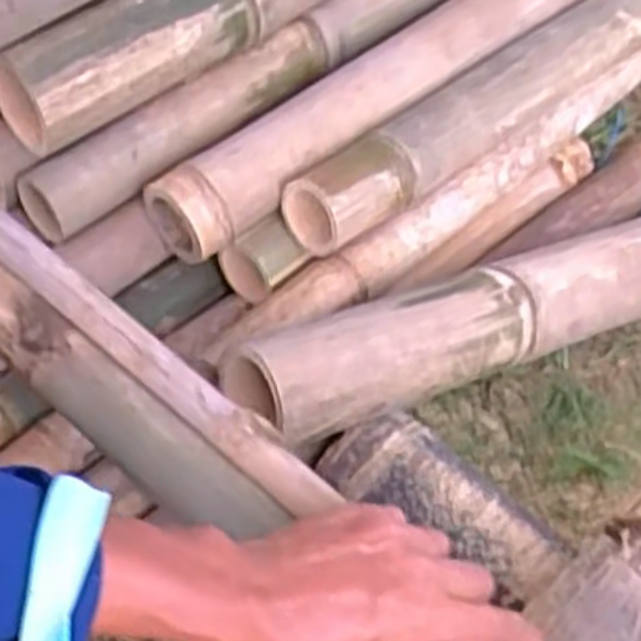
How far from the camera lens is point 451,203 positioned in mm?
837

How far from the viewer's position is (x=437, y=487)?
69.6 cm

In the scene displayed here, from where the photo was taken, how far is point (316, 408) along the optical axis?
0.650 meters

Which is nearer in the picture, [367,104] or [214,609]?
[214,609]

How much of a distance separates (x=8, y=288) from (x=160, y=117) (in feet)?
0.726

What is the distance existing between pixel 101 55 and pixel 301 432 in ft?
0.978

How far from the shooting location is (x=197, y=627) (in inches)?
16.65

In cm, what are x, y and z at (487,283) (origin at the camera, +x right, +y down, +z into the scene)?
(11.7, -2.5, 74.3)

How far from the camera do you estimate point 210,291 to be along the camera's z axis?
0.830 meters

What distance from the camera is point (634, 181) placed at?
939mm

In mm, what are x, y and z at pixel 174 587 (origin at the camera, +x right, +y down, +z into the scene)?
(-62, 115, 420)

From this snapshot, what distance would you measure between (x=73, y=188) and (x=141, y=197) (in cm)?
5.3

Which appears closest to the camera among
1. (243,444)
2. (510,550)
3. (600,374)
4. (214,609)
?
(214,609)

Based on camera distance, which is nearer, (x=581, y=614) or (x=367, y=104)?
(x=581, y=614)

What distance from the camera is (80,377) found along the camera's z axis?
0.578 meters

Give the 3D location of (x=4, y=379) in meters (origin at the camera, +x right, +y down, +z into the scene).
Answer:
(-0.237, 0.044, 0.736)

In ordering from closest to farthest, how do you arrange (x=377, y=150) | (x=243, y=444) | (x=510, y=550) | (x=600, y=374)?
(x=243, y=444), (x=510, y=550), (x=377, y=150), (x=600, y=374)

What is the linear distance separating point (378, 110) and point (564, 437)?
30.3cm

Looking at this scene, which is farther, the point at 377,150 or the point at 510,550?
the point at 377,150

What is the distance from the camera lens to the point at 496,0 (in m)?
0.878

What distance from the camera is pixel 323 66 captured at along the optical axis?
870 millimetres

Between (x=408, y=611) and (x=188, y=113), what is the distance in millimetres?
458

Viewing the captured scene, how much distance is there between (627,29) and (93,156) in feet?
1.537
